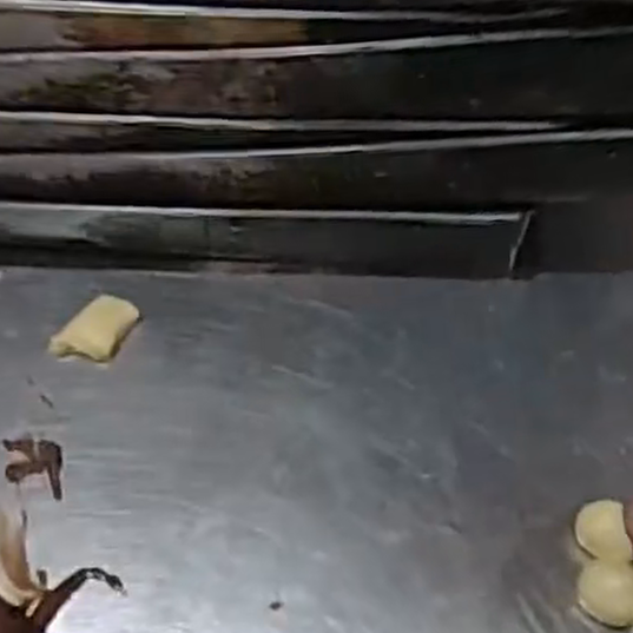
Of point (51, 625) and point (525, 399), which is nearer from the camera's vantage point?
point (51, 625)

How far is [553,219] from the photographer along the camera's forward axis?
2.113ft

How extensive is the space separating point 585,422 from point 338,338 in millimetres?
168

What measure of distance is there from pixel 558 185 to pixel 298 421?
0.714 ft

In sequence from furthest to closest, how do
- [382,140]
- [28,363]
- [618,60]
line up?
1. [28,363]
2. [382,140]
3. [618,60]

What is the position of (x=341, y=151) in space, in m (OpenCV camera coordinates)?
(0.015, -0.098, 0.542)

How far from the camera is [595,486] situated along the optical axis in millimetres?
548

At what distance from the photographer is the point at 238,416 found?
57.6cm

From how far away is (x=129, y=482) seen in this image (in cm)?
55.0

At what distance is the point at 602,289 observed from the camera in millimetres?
627

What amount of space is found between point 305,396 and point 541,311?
6.86 inches

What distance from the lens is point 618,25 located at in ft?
1.508

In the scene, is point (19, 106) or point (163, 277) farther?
point (163, 277)

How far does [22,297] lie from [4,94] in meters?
0.159

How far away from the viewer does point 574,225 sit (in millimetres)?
643

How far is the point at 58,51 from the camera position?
1.605ft

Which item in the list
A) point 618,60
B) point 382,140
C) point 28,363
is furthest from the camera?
point 28,363

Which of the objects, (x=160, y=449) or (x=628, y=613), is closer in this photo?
(x=628, y=613)

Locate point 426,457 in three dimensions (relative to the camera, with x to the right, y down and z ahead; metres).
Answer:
(0.068, 0.087, 0.558)

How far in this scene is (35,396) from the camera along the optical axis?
22.85 inches

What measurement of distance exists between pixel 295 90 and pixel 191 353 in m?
0.194

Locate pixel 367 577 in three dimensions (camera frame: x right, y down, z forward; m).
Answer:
(0.029, 0.146, 0.510)

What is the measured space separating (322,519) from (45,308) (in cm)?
24.2
